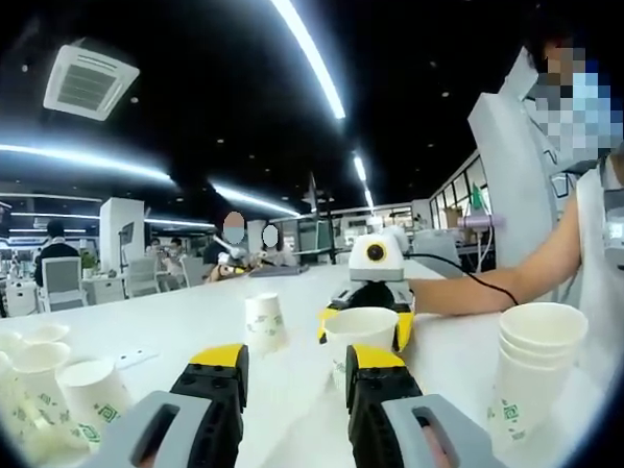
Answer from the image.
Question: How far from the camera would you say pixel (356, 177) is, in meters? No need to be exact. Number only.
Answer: 4.8

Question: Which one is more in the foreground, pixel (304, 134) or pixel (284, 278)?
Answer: pixel (284, 278)

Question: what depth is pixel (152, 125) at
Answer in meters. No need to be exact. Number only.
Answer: 2.1

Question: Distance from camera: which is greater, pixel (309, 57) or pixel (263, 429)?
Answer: pixel (309, 57)

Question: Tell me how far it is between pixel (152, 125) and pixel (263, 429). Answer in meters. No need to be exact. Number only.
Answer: 3.2

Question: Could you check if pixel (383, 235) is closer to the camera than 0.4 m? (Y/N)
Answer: Y

